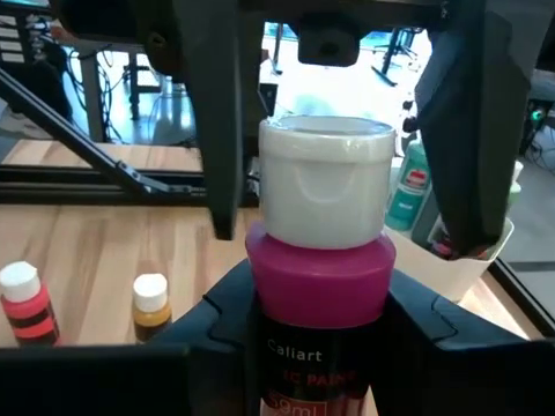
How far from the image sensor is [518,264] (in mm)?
1945

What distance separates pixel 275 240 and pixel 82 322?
1.273 ft

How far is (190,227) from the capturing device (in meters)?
0.538

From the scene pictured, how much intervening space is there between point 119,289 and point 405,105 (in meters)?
2.307

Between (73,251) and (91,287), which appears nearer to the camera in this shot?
(91,287)

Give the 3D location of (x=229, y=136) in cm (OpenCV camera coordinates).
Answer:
(-0.9, -1.4, 7.2)

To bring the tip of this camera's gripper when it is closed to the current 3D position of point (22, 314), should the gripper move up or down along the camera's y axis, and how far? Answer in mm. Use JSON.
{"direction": "down", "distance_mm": 72}

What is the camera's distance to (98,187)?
553mm

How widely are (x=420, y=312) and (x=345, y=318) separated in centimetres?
1.4

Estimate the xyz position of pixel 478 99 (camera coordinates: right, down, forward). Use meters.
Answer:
(0.042, -0.023, 0.077)

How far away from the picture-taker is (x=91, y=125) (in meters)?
1.515

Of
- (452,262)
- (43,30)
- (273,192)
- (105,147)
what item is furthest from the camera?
(43,30)

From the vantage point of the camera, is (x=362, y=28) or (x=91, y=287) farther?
(x=91, y=287)

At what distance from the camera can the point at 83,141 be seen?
490 millimetres

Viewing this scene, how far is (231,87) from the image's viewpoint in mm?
75

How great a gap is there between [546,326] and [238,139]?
0.540 m

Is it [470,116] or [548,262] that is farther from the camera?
[548,262]

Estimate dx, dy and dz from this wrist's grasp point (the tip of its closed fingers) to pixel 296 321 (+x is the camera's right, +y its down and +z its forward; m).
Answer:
(-0.008, 0.004, -0.037)

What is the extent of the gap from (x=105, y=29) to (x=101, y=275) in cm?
37.4

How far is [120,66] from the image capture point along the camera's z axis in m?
2.699

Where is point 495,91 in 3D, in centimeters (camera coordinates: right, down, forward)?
(4.5, -2.4, 7.6)

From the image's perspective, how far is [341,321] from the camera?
0.071m

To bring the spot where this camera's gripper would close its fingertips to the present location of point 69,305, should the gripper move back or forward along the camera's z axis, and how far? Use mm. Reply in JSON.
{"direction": "forward", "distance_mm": 294}

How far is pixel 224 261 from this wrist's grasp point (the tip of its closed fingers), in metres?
0.393

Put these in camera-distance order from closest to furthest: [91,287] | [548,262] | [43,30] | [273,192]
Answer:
[273,192] < [91,287] < [43,30] < [548,262]

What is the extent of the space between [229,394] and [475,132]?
0.067m

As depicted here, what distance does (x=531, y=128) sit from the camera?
3.024 meters
